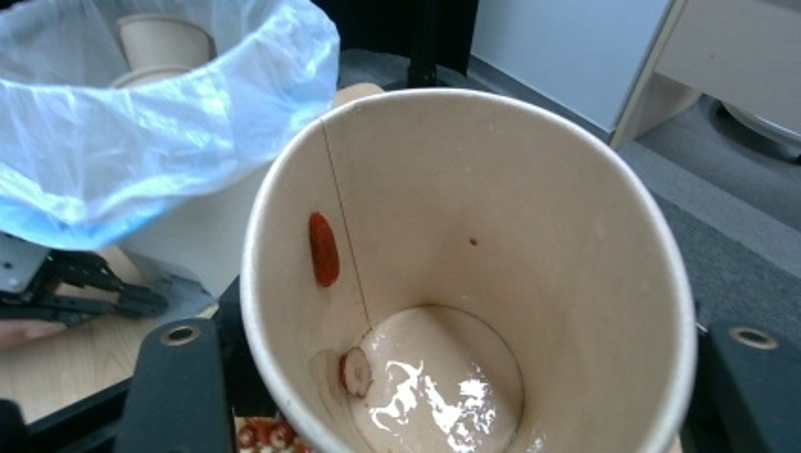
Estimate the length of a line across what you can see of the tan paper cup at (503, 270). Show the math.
Actual size ≈ 7.4 cm
Endpoints: (242, 269), (684, 272)
Size in pixels = √((684 - 242)² + (272 - 269)²) = 442 px
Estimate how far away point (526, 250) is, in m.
0.119
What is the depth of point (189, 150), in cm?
23.8
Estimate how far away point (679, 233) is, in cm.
126.7
